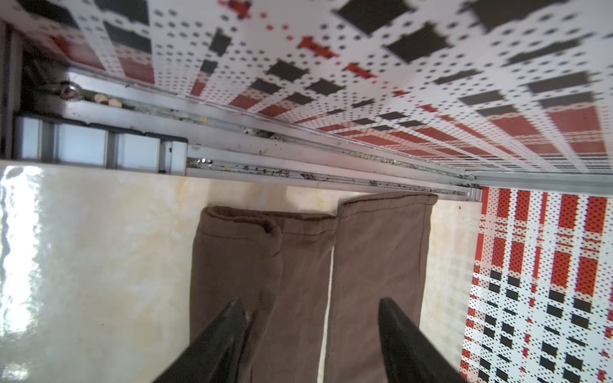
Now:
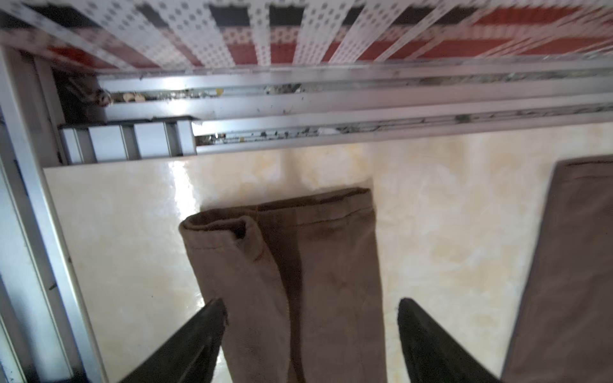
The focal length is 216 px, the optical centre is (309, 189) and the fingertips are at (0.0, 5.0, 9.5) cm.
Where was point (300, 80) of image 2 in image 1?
[273, 130]
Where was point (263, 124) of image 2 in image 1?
[247, 159]
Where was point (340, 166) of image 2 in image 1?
[307, 204]
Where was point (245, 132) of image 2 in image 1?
[230, 163]
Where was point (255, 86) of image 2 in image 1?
[237, 124]
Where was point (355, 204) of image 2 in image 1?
[326, 225]
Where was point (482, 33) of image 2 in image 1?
[389, 137]
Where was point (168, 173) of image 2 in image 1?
[163, 189]
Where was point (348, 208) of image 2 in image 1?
[322, 227]
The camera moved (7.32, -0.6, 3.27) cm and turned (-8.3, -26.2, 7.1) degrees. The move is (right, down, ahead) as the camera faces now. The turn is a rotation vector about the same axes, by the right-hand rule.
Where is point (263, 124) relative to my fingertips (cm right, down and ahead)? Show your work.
In image 1: (247, 159)
Lens distortion: small
With the camera's turn undone = (247, 159) rotated by (8.3, 26.2, -7.1) degrees = (342, 129)
Parallax in x = 342 - 263 = 79 px
Pixels from centre = 342 - 309 = 33 px
Depth = (focal length * move right - pixels from centre * move ahead) / parallax = (216 * 7.32 - 33 * 3.27) / 79 = (1581.12 - 107.91) / 79 = 1473.21 / 79 = 18.6 cm
Right of the camera ~ -4.0 cm
Down from the camera ~ -5.3 cm
From the fingertips = (right, down, depth) - fingertips = (-4.0, -5.3, 18.6) - (0.0, 5.0, 9.5) = (-4.0, -10.3, 9.1) cm
Between the fingers? no
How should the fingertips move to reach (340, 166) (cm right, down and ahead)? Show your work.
In image 1: (307, 204)
Lens distortion: small
With the camera's turn undone = (307, 204) rotated by (8.3, 26.2, -7.1) degrees = (413, 166)
Parallax in x = 413 - 340 = 73 px
Pixels from centre = 413 - 309 = 104 px
Depth = (focal length * move right - pixels from centre * move ahead) / parallax = (216 * 7.32 - 104 * 3.27) / 73 = (1581.12 - 340.08) / 73 = 1241.04 / 73 = 17.0 cm
Right of the camera = (x - centre x) * depth / focal length = (340 - 309) * 17.0 / 216 = 2.4 cm
Down from the camera = (y - centre y) * depth / focal length = (166 - 189) * 17.0 / 216 = -1.8 cm
From the fingertips = (right, down, depth) - fingertips = (2.4, -1.8, 17.0) - (0.0, 5.0, 9.5) = (2.4, -6.8, 7.5) cm
Between the fingers? no
